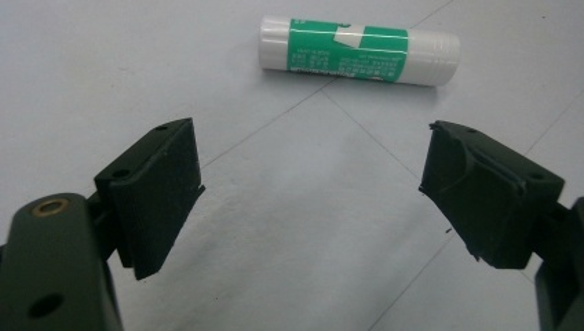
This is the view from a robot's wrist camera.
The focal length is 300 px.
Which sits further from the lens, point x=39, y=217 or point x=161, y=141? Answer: point x=161, y=141
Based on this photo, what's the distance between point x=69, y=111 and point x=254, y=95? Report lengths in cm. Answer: 8.9 centimetres
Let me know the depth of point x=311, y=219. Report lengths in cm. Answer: 12.5 centimetres
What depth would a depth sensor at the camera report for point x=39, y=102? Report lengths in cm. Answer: 14.5 centimetres
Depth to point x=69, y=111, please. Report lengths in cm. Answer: 14.4 centimetres
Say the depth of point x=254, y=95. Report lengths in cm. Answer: 15.2 centimetres
